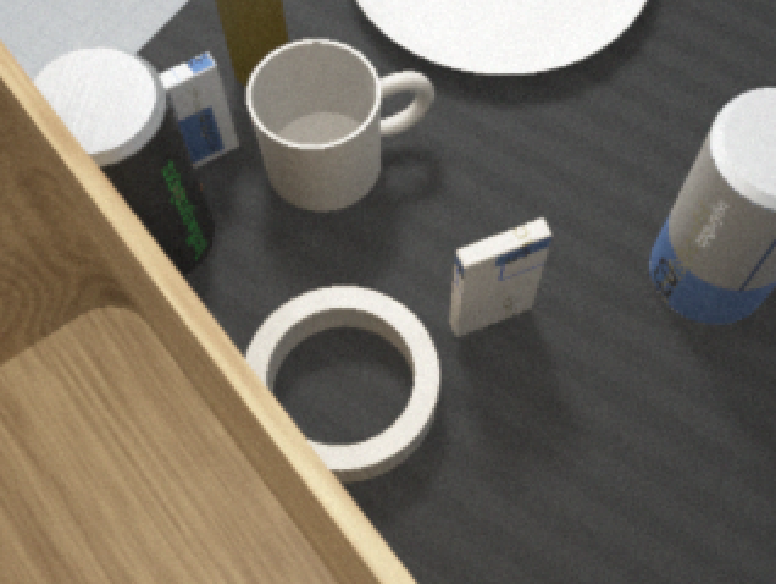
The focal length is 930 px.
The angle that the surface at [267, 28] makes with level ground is 90°.
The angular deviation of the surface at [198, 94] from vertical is 0°.
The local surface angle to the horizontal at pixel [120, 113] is 0°.
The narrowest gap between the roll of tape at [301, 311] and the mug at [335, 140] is 6 centimetres.
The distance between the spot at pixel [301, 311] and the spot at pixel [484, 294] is 10 centimetres.
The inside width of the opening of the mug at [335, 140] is 7 centimetres.
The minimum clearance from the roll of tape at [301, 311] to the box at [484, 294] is 2 centimetres.
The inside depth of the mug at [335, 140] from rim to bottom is 6 centimetres.
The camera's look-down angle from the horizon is 63°.
